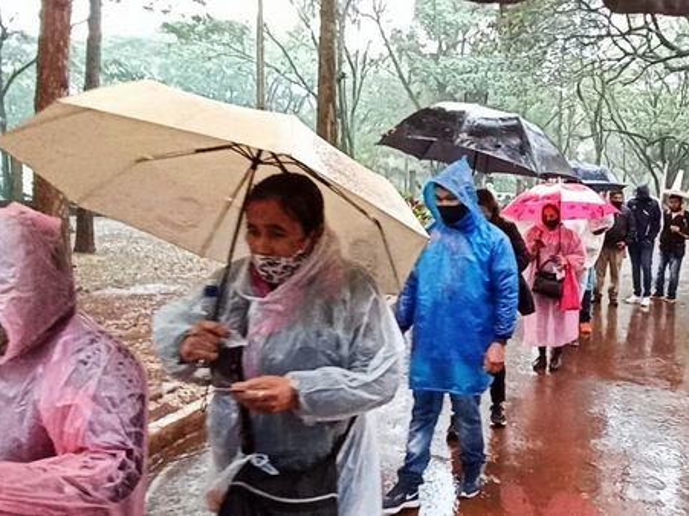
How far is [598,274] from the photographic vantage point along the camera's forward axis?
11982 mm

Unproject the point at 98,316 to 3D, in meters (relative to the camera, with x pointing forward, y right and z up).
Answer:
(9.60, -2.82, -0.68)

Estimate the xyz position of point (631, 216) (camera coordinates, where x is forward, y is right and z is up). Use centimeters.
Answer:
(1173, 406, 59)

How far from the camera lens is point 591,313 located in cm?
1085

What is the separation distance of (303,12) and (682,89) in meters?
15.0

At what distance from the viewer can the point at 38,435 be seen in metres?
1.73

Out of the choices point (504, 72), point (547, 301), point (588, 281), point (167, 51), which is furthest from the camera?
point (167, 51)

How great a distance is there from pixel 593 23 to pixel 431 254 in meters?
16.0

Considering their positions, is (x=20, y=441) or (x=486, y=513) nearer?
(x=20, y=441)

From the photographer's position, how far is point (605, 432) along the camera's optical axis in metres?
5.92

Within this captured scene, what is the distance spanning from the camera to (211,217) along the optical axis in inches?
106

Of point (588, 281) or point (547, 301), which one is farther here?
point (588, 281)

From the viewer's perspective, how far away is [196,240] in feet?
9.01

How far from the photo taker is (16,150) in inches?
90.7

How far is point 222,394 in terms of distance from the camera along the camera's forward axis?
2.26 m

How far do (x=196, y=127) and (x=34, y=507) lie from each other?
897 mm

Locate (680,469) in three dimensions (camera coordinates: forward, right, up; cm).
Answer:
(517, 210, -132)

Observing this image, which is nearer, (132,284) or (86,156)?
(86,156)

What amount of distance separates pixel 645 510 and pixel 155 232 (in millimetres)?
3233

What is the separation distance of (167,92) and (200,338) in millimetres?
648

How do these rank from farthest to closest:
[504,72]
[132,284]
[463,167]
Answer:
[504,72] > [132,284] > [463,167]

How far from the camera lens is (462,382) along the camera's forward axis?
4.18m

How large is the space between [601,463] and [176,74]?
1733 inches
